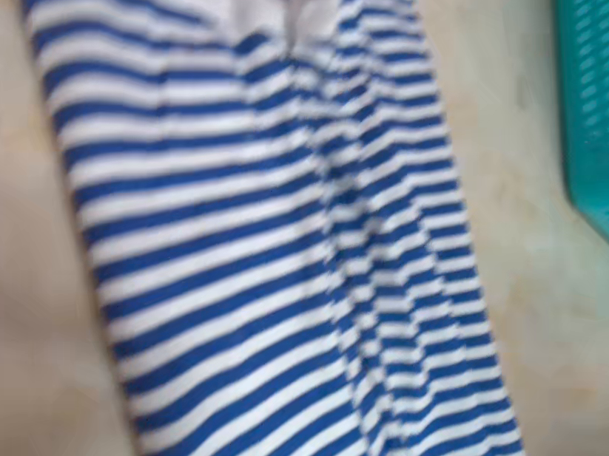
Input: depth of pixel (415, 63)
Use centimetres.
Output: 26 cm.
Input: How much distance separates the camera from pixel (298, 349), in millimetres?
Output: 157 mm.
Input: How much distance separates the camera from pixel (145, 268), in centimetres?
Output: 12 cm.
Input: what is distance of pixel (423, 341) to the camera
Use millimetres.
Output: 214 mm.
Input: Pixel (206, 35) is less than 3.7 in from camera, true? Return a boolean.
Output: False
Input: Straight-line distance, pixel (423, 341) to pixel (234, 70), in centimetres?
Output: 12 cm.
